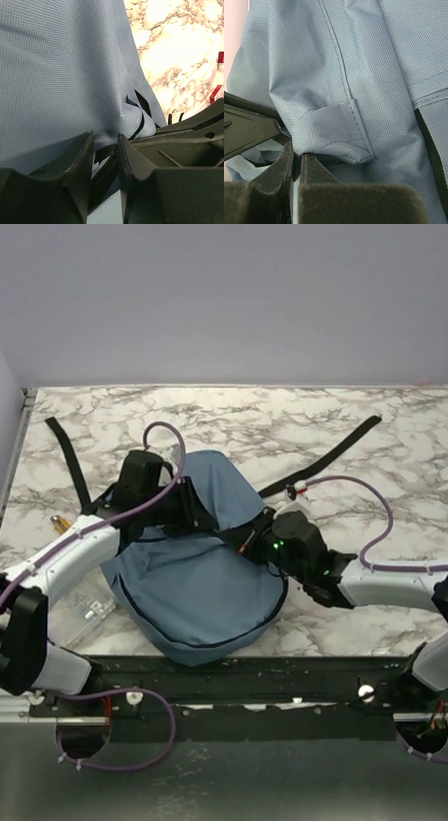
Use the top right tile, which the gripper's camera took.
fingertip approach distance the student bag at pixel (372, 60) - 2.2 cm
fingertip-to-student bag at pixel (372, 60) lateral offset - Right: 4.4 cm
